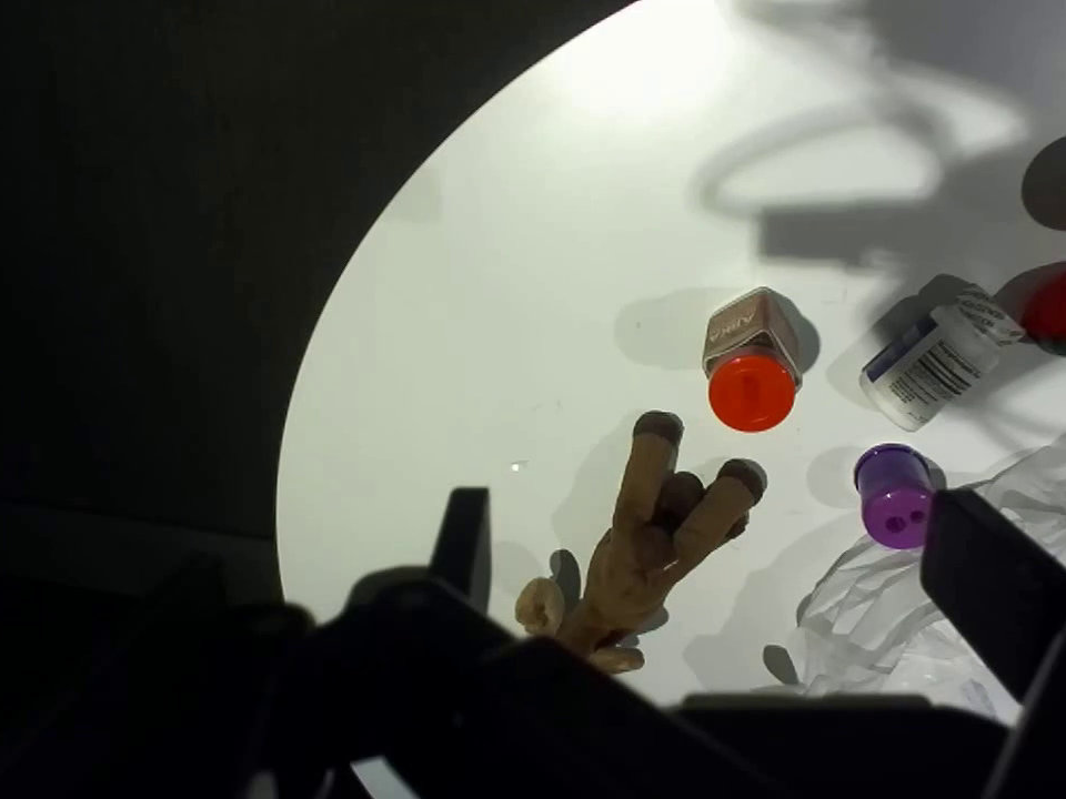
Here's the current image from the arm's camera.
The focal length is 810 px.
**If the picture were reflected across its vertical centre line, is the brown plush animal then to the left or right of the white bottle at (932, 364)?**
right

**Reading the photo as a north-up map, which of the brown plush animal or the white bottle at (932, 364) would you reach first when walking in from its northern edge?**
the white bottle

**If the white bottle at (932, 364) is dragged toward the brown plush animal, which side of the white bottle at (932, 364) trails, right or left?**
right

